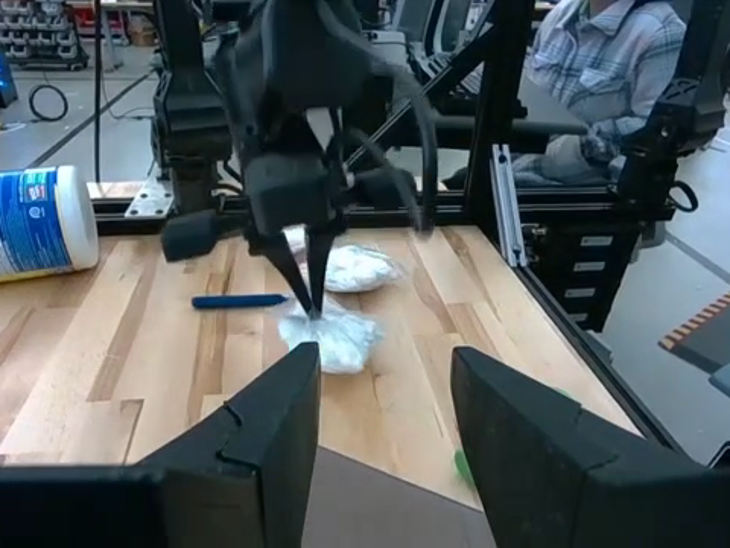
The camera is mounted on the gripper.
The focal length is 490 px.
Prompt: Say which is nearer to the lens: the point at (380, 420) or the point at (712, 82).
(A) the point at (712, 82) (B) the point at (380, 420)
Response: (B) the point at (380, 420)

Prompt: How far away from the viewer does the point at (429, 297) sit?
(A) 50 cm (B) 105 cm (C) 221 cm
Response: (A) 50 cm

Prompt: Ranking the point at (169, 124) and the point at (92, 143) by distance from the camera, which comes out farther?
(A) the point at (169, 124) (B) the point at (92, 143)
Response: (B) the point at (92, 143)

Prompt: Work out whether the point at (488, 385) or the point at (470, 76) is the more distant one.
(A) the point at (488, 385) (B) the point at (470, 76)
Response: (B) the point at (470, 76)

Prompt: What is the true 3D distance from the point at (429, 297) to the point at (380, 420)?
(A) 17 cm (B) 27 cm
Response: (A) 17 cm

